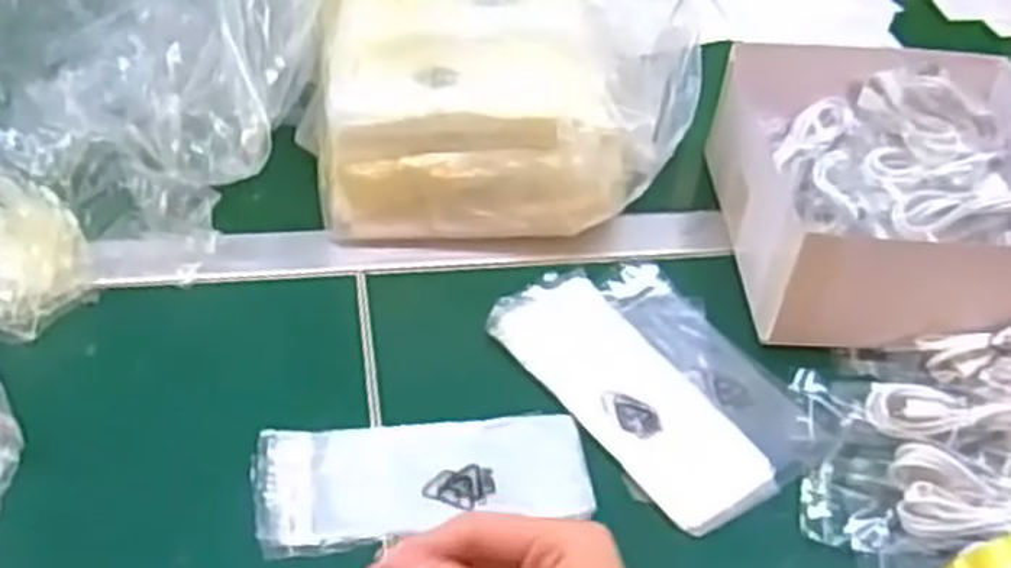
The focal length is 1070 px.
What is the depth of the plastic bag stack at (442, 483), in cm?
56.6
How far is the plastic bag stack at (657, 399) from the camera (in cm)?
63.1
